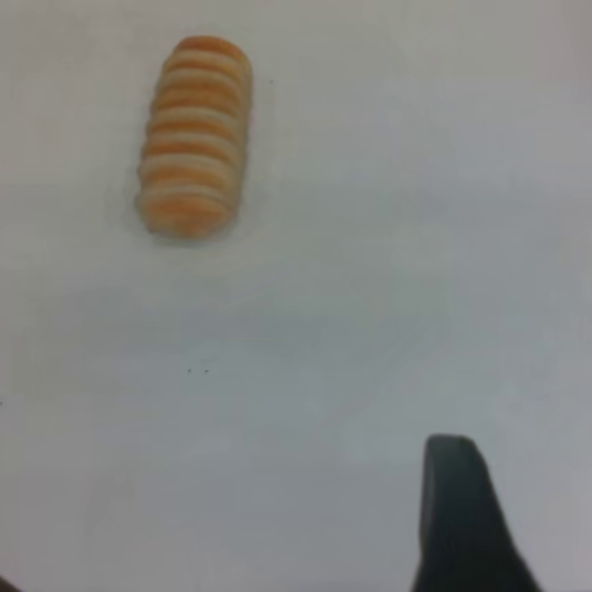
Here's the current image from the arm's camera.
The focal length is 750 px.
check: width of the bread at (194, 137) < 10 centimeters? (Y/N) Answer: Y
